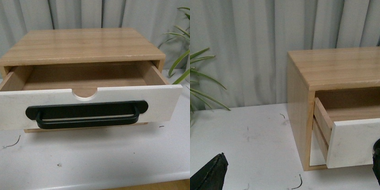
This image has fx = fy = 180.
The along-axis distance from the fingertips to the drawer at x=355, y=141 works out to 11 cm.
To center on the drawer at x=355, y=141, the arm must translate right.
